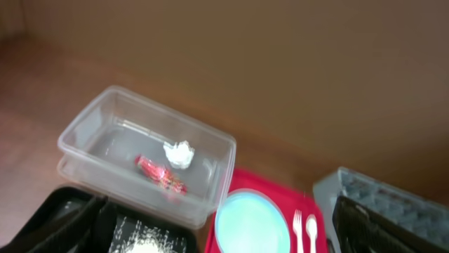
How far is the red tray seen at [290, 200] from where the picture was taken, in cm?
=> The depth of the red tray seen at [290, 200] is 61.7 centimetres.
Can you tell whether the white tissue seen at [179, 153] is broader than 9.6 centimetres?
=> No
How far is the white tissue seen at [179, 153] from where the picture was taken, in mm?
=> From where the picture was taken, the white tissue seen at [179, 153] is about 524 millimetres away.
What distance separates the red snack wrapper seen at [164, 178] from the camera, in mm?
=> The distance between the lens and the red snack wrapper seen at [164, 178] is 503 millimetres.
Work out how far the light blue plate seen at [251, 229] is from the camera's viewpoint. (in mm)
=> Measured from the camera, the light blue plate seen at [251, 229] is 515 millimetres away.
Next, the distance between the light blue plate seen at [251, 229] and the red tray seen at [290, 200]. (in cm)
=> The light blue plate seen at [251, 229] and the red tray seen at [290, 200] sit about 15.9 centimetres from each other.
